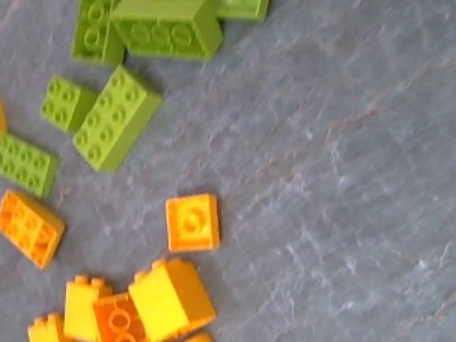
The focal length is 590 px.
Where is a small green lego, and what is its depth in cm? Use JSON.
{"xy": [18, 160], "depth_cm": 46.1}
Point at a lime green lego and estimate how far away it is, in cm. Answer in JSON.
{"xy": [125, 107], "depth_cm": 38.2}
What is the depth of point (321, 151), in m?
0.323
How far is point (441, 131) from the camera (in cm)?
28.5
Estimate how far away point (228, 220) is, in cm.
35.9
